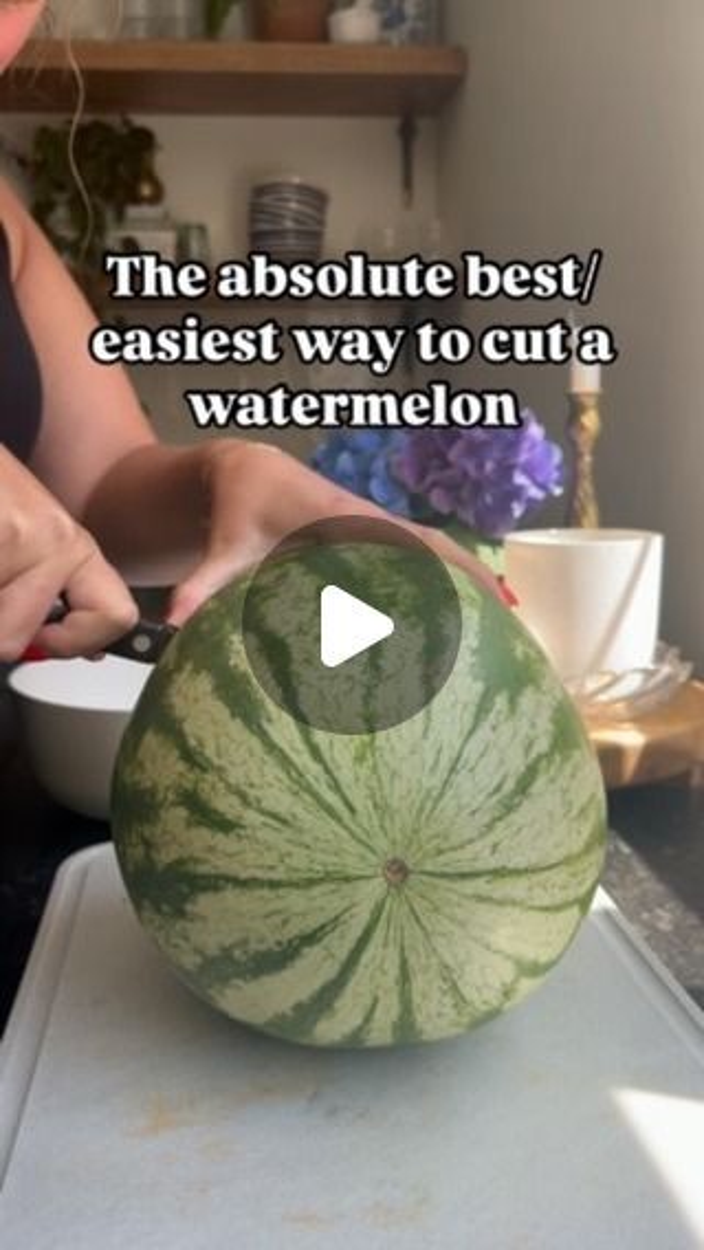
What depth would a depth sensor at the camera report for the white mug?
128.8 cm.
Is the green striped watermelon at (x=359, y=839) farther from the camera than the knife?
No.
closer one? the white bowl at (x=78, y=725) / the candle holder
The white bowl.
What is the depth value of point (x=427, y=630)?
83.2 cm.
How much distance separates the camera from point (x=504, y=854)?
81.5 cm.
